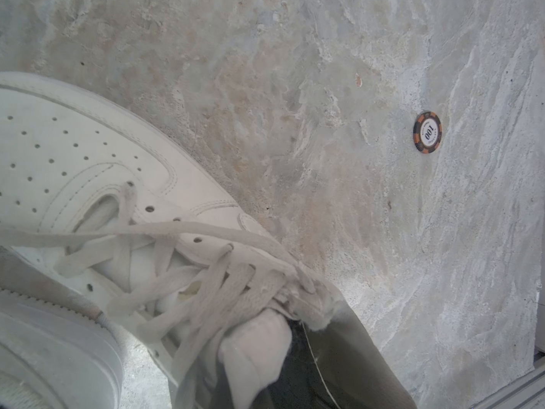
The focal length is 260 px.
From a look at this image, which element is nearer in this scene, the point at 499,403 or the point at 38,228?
the point at 38,228

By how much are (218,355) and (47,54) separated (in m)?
0.18

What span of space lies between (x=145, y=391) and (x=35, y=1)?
0.815 ft

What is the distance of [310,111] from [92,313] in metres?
0.22

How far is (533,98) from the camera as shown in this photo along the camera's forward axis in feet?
1.27

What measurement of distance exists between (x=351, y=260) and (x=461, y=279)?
181 mm

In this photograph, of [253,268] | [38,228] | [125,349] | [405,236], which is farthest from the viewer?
[405,236]

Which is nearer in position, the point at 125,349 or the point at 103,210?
the point at 103,210

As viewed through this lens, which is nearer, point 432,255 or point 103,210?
point 103,210

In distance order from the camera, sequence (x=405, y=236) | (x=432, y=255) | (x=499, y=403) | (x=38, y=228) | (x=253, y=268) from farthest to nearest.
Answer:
(x=499, y=403), (x=432, y=255), (x=405, y=236), (x=38, y=228), (x=253, y=268)

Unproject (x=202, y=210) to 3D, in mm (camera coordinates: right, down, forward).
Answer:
(-38, 3, 134)

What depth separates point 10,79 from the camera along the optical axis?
123mm

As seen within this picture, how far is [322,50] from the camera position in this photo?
0.23 m

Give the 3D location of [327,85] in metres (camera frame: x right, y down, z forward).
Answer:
(0.045, -0.096, 0.239)

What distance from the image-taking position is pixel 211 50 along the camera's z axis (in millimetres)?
189

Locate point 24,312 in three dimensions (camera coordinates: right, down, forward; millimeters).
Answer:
(-136, 55, 121)

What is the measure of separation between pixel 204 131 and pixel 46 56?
0.10 meters

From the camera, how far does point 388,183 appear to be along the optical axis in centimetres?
28.0

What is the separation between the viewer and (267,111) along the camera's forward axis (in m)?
0.21

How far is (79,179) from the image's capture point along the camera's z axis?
0.13m

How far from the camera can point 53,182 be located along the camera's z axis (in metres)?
0.12

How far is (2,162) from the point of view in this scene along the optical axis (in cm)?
12.0

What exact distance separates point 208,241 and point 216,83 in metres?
0.13
